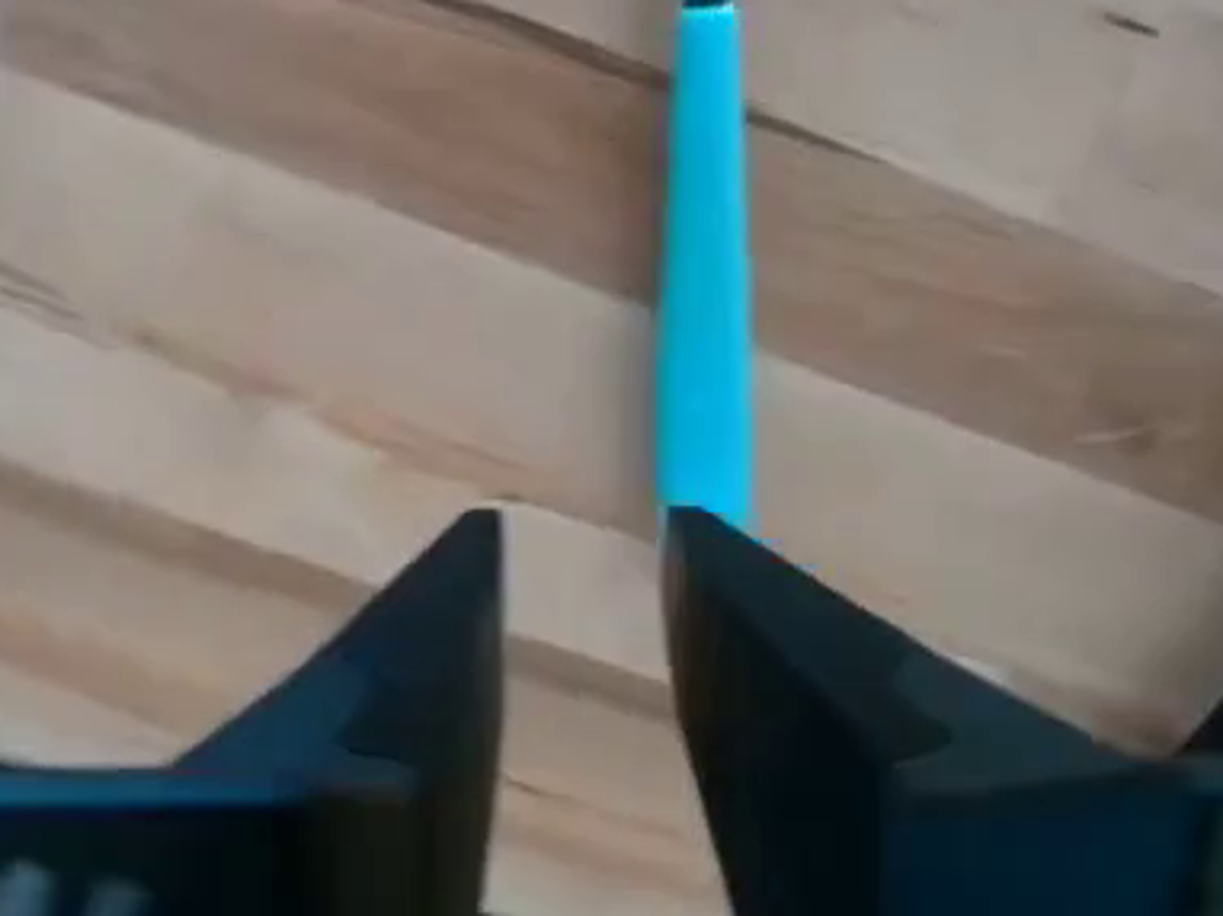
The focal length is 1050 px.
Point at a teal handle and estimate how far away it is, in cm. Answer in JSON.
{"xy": [709, 286], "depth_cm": 20.7}
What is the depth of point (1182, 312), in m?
0.203
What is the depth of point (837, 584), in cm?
23.7
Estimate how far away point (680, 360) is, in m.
0.214
